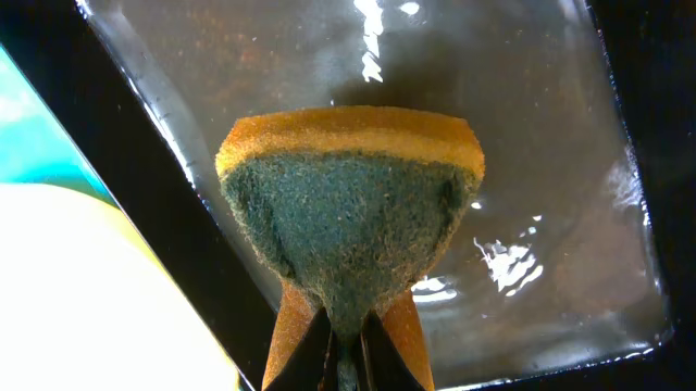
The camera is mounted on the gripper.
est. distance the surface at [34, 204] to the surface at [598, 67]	0.27 meters
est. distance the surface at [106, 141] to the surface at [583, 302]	0.21 meters
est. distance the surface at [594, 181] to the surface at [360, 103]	0.10 meters
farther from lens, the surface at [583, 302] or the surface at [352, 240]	the surface at [583, 302]
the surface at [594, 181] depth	0.14 meters
